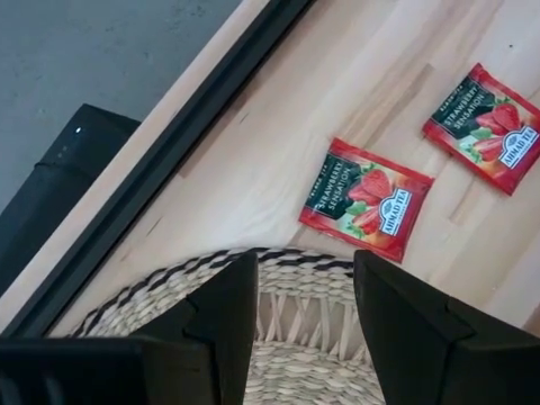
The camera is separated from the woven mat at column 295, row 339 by 24.2 centimeters.
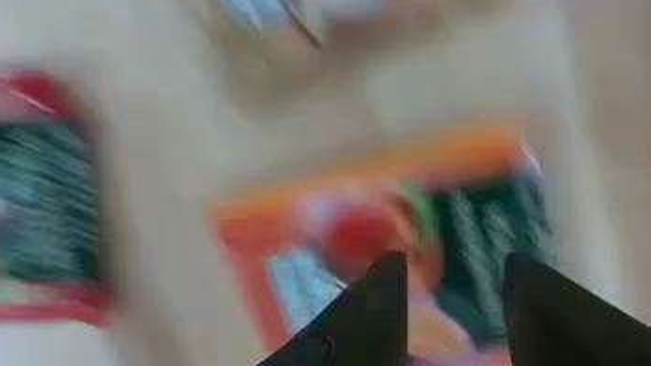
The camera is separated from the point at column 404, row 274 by 9.7 centimeters.
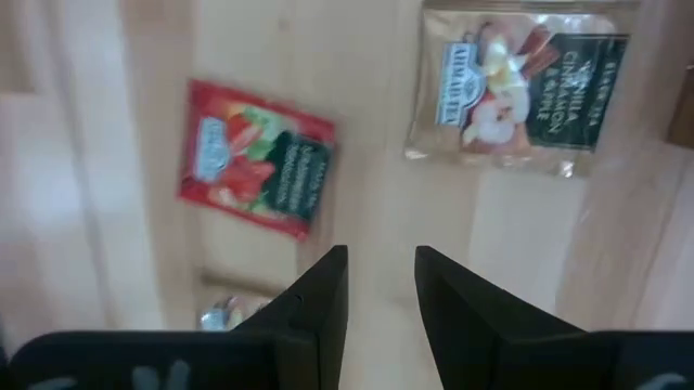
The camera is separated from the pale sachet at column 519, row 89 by 14.0 centimeters.
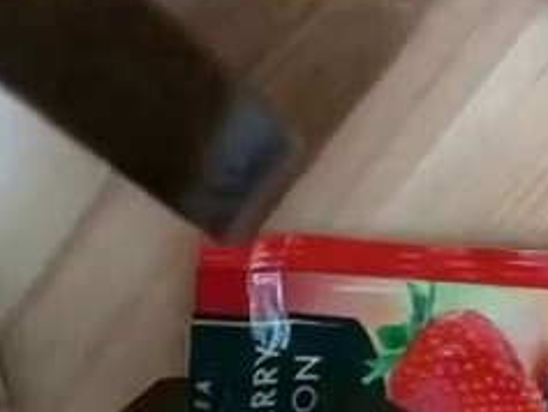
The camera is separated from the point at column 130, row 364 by 9.5 centimeters.
